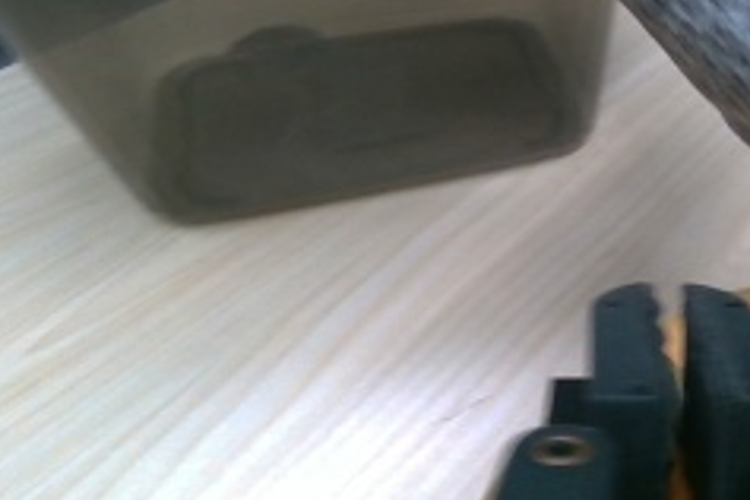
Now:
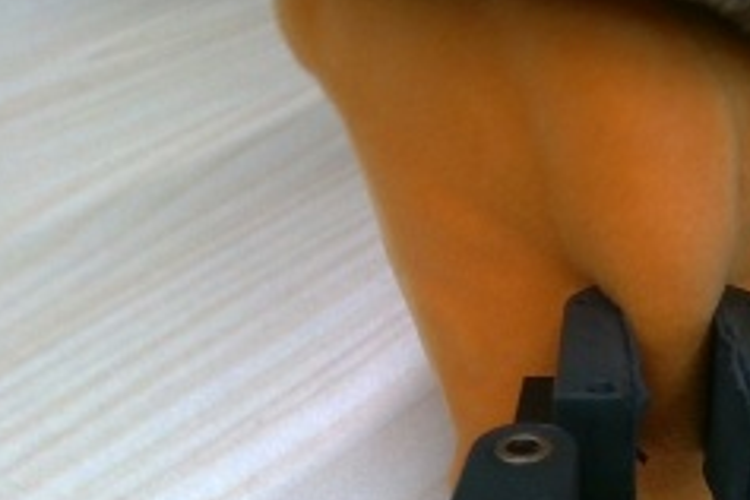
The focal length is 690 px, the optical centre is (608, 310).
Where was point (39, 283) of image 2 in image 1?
out of view
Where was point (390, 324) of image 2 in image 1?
out of view
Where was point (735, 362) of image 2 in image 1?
on the gripper
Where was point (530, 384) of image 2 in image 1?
on the gripper
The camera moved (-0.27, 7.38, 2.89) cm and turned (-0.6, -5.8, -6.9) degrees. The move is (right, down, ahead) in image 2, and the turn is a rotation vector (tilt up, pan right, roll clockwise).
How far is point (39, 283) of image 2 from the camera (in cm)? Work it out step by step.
Match in image 1: out of view, so can't triangulate
Depth by eye ≈ 17.8 cm
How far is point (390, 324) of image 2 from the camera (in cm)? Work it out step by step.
Match in image 1: out of view, so can't triangulate
Depth by eye ≈ 17.7 cm
